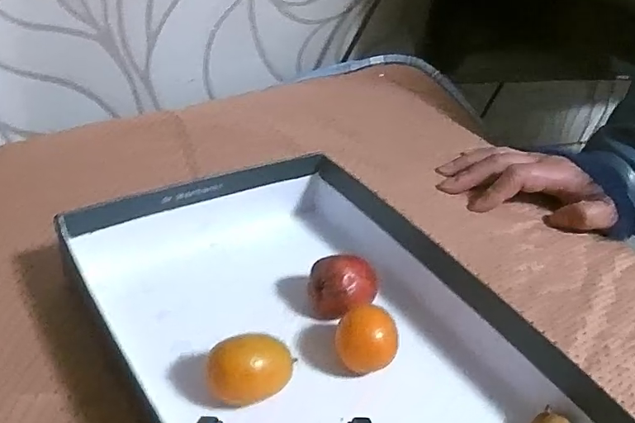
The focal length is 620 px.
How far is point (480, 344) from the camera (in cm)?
30.8
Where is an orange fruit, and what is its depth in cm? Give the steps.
Pixel: (367, 331)
Edges: (357, 306), (373, 370)
Size in pixels = sqrt((373 - 357)**2 + (370 - 306)**2) = 66 px
True size ~ 3.1 cm
Depth = focal length * true size / size in pixels = 620 * 3.1 / 66 = 29.1 cm
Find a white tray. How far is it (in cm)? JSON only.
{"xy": [187, 268], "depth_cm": 34.8}
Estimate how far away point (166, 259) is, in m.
0.352
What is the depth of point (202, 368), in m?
0.293
